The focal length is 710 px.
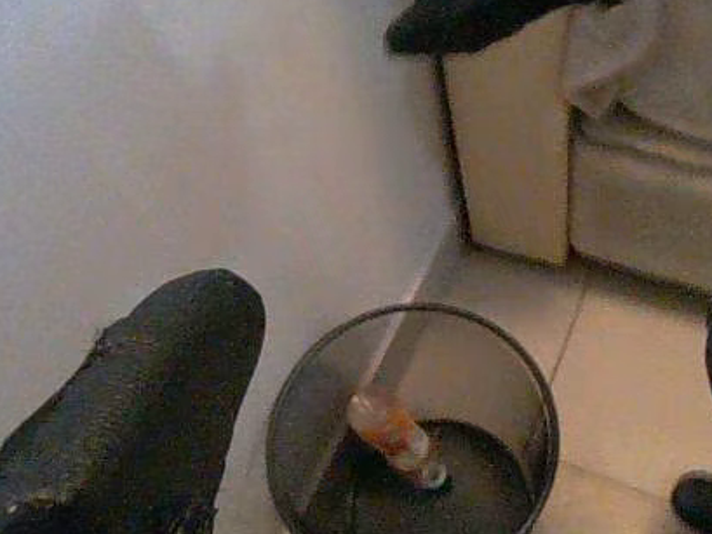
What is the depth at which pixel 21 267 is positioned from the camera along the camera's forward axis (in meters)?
0.362

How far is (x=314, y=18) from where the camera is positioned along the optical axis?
52.5 centimetres

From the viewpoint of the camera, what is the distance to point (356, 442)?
2.639ft

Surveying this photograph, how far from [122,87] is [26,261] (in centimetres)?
10.3

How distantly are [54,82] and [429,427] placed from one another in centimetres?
59.9

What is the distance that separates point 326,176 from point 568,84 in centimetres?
24.5

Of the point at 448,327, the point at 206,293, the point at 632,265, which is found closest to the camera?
the point at 206,293

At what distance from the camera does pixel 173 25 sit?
1.339 ft

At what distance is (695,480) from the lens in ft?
2.458

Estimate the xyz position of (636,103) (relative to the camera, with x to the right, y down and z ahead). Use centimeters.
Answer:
(27.1, -15.8, 66.2)

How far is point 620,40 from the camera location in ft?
1.899

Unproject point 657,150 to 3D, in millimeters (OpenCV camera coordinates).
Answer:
(305, -118, 692)

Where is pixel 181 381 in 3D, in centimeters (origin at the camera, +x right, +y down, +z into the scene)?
(-1.8, 1.2, 7.7)

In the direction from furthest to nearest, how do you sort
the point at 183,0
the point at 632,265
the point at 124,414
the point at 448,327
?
the point at 632,265
the point at 448,327
the point at 183,0
the point at 124,414

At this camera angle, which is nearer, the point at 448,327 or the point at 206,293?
the point at 206,293

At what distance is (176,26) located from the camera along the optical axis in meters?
0.411

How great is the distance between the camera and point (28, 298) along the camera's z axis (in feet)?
1.217

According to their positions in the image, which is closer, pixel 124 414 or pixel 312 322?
pixel 124 414

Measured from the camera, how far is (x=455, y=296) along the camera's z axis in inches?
35.52

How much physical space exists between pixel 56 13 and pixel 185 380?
31.6 centimetres

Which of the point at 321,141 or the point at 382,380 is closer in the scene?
the point at 321,141

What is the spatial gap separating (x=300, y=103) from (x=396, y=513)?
484 mm

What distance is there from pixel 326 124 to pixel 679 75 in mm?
316
